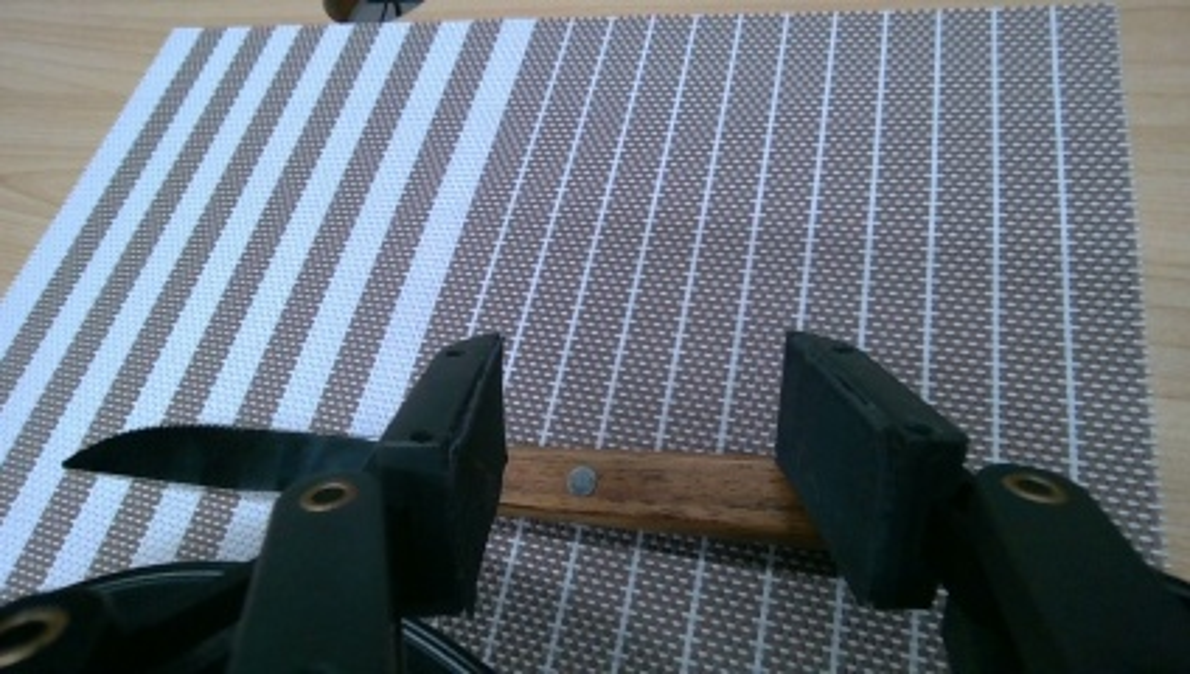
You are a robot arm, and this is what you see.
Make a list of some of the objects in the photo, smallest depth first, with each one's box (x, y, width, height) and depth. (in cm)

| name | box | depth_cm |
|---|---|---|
| knife with wooden handle | [500, 447, 322, 101] | 11.5 |
| striped woven placemat | [0, 6, 1162, 665] | 17.9 |

